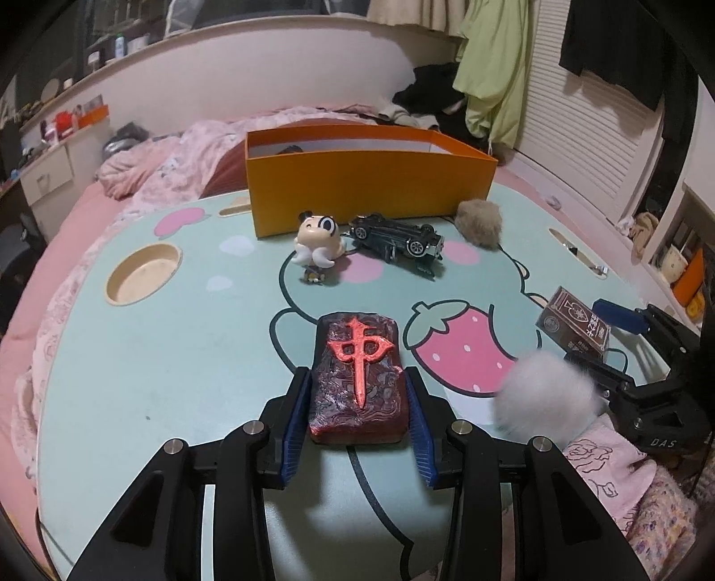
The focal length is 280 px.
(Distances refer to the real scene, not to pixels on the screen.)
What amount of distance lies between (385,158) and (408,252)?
2.96 inches

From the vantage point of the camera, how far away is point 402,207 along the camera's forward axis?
0.230 m

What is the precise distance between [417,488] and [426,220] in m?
0.223

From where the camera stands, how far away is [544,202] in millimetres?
762

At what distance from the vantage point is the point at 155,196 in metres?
0.462

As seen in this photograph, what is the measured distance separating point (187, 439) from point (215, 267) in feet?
0.408

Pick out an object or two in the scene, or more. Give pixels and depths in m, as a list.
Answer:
- overturned toy car [394, 237]: 0.178 m
- round-headed figurine [320, 242]: 0.159 m
- orange cardboard box [365, 188]: 0.204 m
- table [133, 381]: 0.113 m
- glossy dark-red mahjong tile [358, 381]: 0.101 m

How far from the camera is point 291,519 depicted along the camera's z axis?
0.269 ft

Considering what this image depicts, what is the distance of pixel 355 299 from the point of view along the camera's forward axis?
16.8 centimetres

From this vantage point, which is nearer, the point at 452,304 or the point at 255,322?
the point at 255,322

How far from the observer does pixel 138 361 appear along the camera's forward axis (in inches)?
4.78

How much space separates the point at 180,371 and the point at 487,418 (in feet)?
0.526

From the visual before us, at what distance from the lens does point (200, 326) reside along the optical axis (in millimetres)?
144

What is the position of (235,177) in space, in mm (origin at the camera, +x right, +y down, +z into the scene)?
(-141, -145, 271)

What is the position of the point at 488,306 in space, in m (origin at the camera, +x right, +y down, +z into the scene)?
(0.089, 0.002, 0.174)

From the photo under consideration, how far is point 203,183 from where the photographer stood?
0.525m

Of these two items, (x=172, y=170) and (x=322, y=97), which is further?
(x=322, y=97)

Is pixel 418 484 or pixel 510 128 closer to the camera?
pixel 418 484
